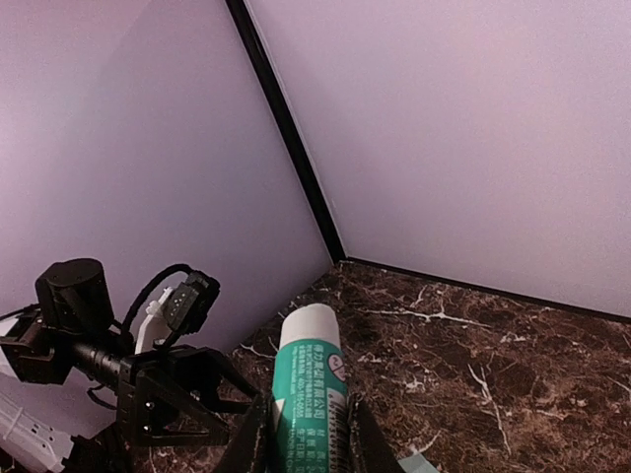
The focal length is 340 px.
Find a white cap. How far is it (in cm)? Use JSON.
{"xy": [314, 320], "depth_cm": 10.8}
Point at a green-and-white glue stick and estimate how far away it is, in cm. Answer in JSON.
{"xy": [310, 376], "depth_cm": 8.8}
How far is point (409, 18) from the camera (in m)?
0.44
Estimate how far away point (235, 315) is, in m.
0.77
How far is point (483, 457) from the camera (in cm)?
32.6
